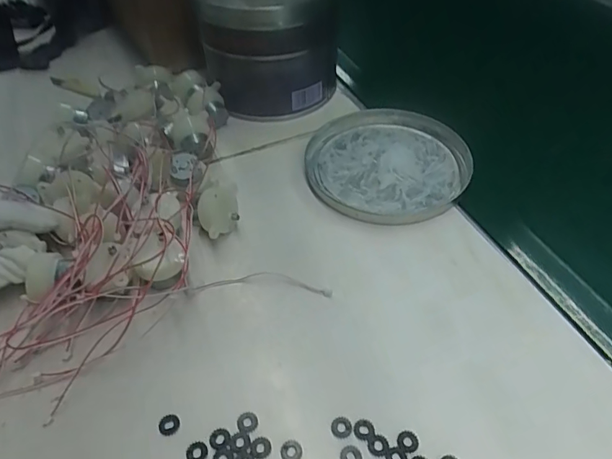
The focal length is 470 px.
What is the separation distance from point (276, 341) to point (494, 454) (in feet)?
0.42

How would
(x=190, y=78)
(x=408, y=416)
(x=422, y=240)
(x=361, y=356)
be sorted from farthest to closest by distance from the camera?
1. (x=190, y=78)
2. (x=422, y=240)
3. (x=361, y=356)
4. (x=408, y=416)

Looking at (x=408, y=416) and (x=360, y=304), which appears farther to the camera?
(x=360, y=304)

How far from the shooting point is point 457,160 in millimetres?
387

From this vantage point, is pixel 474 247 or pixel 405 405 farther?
pixel 474 247

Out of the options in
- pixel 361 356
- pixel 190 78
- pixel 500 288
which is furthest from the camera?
pixel 190 78

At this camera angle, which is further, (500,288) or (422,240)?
(422,240)

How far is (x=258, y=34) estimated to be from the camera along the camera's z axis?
39.6 centimetres

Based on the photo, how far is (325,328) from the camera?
0.28 m

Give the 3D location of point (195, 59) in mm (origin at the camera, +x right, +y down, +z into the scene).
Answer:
(-108, -166, 457)

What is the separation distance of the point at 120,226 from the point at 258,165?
0.14m

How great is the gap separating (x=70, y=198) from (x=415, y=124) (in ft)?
0.94

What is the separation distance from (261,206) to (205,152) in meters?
0.07

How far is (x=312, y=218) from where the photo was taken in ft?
1.14

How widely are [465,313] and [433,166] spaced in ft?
0.48

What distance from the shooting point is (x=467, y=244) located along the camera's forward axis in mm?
327

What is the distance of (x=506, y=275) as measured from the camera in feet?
1.01

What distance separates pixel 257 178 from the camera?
38.9 centimetres

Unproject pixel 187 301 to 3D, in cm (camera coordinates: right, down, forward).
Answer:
(-7.6, 4.6, 30.0)

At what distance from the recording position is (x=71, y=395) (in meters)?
0.26

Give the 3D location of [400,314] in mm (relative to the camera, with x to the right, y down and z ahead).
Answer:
(58, 53, 289)

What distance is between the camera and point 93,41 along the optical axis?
1.756ft

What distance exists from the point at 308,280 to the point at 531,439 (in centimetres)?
15.1
